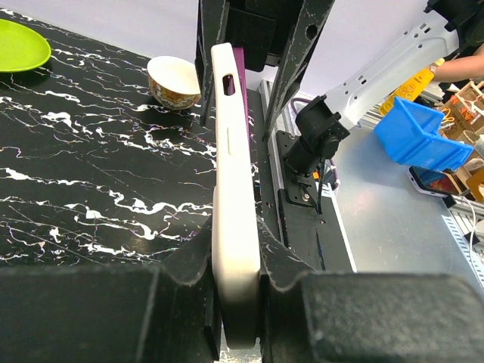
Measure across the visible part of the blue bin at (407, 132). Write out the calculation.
True size ≈ 26.1 cm
Edges: (379, 123), (469, 154)
Apparent size = √((469 − 379)² + (154 − 123)²) = 95 px
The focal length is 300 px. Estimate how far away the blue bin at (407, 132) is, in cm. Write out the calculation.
Distance = focal length × true size / apparent size = 300 × 26.1 / 95 = 82.4 cm
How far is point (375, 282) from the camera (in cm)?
3.4
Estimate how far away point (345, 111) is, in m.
0.477
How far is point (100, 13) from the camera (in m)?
0.644
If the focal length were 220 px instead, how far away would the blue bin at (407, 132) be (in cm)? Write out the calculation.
Distance = focal length × true size / apparent size = 220 × 26.1 / 95 = 60.4 cm
